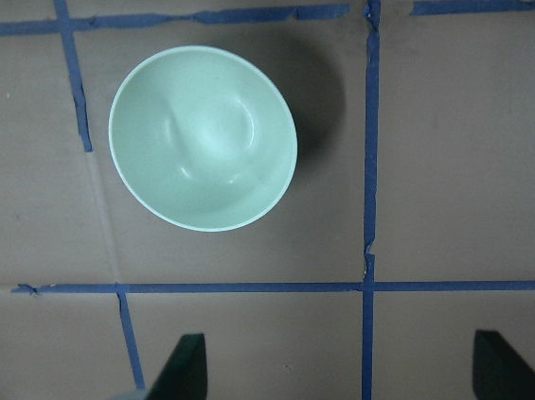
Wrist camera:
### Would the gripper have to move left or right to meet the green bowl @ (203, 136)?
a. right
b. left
b. left

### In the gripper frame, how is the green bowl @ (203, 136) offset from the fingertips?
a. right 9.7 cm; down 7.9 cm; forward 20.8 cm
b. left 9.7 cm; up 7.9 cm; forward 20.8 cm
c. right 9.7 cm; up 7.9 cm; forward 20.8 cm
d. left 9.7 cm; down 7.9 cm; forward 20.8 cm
b. left 9.7 cm; up 7.9 cm; forward 20.8 cm

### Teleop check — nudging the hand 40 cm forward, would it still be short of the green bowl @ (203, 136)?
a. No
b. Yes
a. No

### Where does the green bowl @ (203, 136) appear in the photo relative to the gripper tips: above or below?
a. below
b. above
b. above

